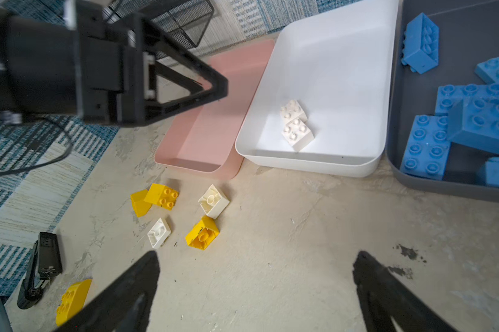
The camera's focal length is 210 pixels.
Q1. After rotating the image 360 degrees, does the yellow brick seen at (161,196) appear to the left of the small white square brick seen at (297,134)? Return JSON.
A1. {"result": "yes"}

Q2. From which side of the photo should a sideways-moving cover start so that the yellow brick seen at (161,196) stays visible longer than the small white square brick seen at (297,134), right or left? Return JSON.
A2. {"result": "right"}

